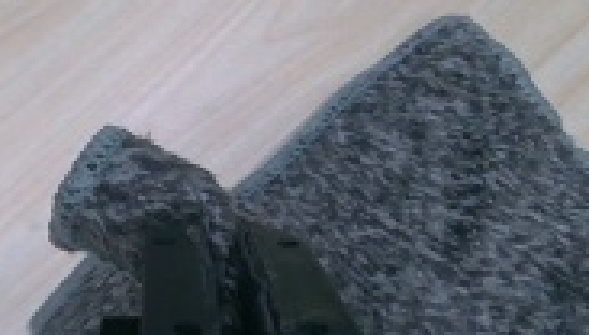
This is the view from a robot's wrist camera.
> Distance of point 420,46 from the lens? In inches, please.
around 9 inches
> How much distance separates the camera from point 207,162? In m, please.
around 0.21 metres
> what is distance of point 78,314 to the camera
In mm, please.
around 187 millimetres
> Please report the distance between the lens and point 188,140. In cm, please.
around 22 centimetres
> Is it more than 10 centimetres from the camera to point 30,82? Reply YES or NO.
YES
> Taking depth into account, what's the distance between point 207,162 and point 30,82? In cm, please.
around 7 centimetres
